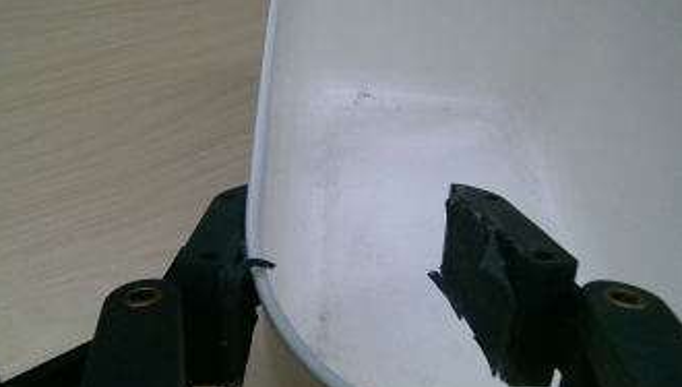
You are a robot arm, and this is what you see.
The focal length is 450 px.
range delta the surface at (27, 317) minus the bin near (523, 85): -3.7 inches.
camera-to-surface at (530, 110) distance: 11.8 inches.
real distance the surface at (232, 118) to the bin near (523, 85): 7.6 inches.
